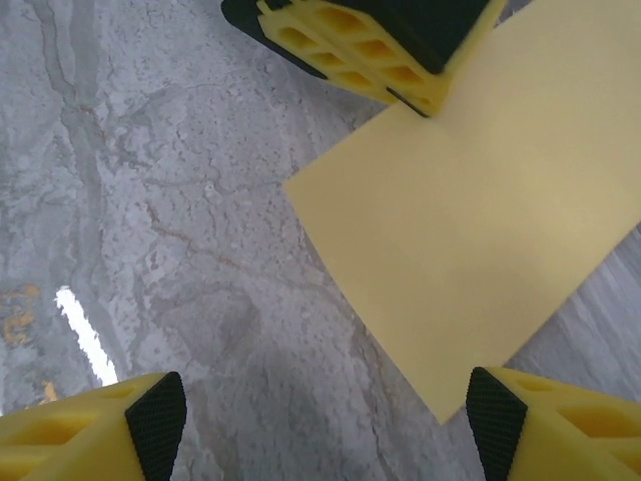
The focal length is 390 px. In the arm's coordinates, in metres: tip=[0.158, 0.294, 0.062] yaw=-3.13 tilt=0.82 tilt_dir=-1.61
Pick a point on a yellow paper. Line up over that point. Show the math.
Yellow paper: pixel (459, 222)
Where the gripper would land: (319, 391)
Offset right in the picture ≈ 0.056 m
Offset up in the picture ≈ 0.062 m
Picture right, in the arm's axes = (cos(yaw), sin(yaw)) = (cos(-3.13), sin(-3.13)) = (-1.000, -0.012)
Picture up, in the arm's axes = (-sin(yaw), cos(yaw)) = (0.012, -1.000)
Move = offset right × picture right + offset up × picture up = 0.056 × (-1.000, -0.012) + 0.062 × (0.012, -1.000) = (-0.055, -0.063) m
Target = tip + move = (0.158, 0.294) + (-0.055, -0.063) = (0.103, 0.231) m
Length of the move = √((-0.055)² + (-0.063)²) = 0.084 m
Lined up before moving (within 0.02 m)? 0.084 ≥ 0.02, so no
